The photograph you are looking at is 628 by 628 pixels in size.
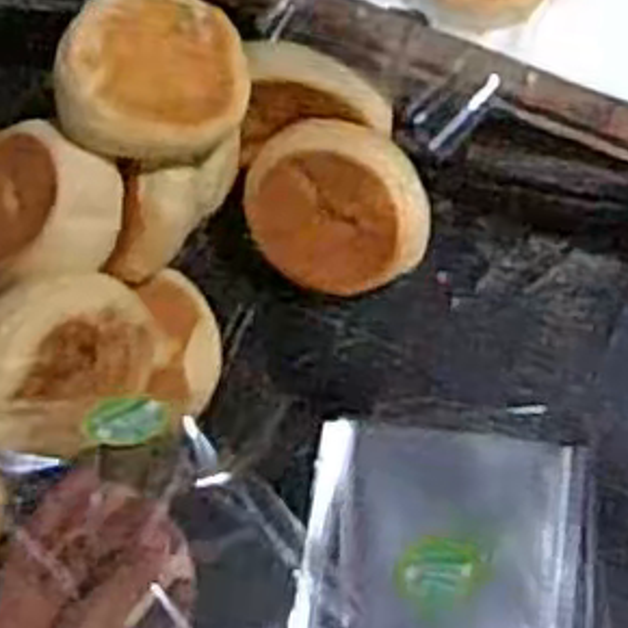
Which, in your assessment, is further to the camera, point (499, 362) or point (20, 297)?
point (499, 362)

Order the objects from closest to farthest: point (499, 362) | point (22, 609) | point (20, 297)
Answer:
point (22, 609), point (20, 297), point (499, 362)

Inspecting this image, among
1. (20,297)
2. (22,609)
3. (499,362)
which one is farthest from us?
(499,362)

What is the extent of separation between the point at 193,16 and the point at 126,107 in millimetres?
70

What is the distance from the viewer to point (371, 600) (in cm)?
67.4

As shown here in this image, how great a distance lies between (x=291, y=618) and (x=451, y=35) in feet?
1.000

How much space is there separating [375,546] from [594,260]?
198 mm

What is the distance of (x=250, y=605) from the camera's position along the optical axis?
0.663 meters

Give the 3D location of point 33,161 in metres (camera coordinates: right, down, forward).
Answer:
(-0.140, -0.076, 0.661)

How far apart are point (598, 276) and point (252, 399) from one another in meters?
0.202

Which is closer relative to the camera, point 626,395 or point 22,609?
point 22,609

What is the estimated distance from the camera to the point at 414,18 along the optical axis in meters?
0.658

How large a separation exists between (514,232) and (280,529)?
0.682 ft

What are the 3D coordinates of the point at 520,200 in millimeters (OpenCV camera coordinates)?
(116, -64, 726)

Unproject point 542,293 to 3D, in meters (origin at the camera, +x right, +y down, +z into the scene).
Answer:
(0.126, -0.011, 0.714)

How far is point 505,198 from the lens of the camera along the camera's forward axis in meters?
0.727

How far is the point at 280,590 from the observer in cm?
66.6

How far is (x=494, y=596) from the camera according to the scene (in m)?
0.676

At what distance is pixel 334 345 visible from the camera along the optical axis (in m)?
0.714

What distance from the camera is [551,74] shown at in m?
0.640

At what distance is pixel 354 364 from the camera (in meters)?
0.710

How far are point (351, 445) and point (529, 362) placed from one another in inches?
4.22
